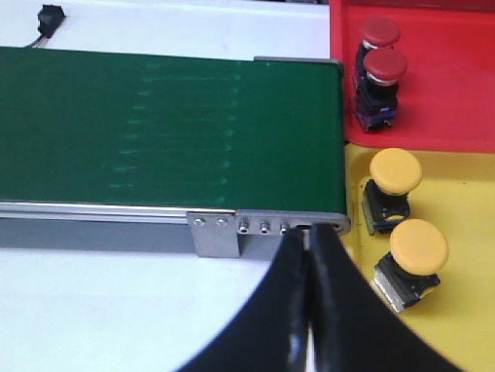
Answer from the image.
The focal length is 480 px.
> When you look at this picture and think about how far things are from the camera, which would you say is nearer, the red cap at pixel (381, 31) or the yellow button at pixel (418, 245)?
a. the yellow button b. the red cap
a
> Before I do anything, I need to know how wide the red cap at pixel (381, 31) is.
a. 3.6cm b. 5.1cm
a
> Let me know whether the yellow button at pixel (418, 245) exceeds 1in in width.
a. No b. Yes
b
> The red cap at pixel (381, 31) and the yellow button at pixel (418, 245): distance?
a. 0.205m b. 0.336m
a
